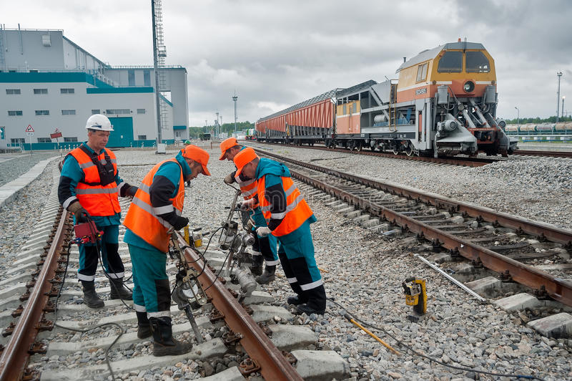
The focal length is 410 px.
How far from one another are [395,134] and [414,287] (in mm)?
14090

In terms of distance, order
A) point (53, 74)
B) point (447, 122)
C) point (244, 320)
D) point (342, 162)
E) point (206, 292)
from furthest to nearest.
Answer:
point (53, 74), point (342, 162), point (447, 122), point (206, 292), point (244, 320)

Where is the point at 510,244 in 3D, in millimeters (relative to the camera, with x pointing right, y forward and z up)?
(3084, 5664, -740)

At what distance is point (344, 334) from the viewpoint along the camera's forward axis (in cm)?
371

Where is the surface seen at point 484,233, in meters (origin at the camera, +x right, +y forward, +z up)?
(2.98, 6.20, -0.65)

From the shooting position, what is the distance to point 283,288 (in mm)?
4902

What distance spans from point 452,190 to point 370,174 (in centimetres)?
390

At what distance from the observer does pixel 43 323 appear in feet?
12.8

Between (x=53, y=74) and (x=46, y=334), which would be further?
(x=53, y=74)

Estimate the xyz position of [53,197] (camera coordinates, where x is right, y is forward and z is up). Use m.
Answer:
(-6.72, 11.96, -0.20)

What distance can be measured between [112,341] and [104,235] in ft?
4.42

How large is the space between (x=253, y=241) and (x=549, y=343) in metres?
2.78

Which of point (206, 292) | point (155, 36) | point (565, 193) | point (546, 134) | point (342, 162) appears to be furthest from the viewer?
point (546, 134)

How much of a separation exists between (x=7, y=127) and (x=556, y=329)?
6267 centimetres

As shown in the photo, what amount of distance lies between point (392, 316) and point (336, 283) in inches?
40.0

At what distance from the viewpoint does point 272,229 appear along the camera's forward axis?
399 centimetres

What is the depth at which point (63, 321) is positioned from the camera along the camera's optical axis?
410cm

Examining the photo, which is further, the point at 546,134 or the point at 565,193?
the point at 546,134

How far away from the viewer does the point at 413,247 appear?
19.8 feet

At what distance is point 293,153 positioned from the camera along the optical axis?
2616 cm

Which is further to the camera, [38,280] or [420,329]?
[38,280]

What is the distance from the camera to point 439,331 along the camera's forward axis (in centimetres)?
379

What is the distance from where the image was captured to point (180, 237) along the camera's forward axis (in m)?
6.33
